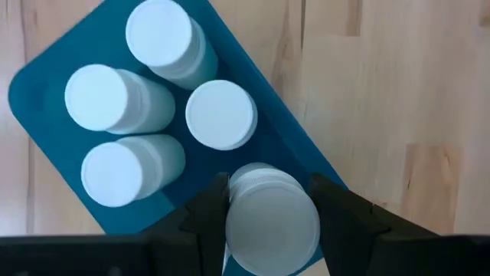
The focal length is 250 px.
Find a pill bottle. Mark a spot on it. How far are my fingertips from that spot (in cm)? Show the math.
Where the fingertips would meet: pixel (270, 183), depth ≈ 11.0 cm
Pill bottle: pixel (272, 218), depth ≈ 8.8 cm
Forward = object depth - fingertip depth = 8.8 - 11.0 = -2.2 cm
Right of the fingertips ≈ -0.1 cm
Down from the fingertips ≈ 0.9 cm
Straight-line distance = √(forward² + right² + down²) = √((-2.2)² + (-0.1)² + 0.9²) = 2.4 cm
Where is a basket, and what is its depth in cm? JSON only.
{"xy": [42, 80], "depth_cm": 14.1}
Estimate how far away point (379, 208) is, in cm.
7.3
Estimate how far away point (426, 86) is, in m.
0.191
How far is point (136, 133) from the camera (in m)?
0.159
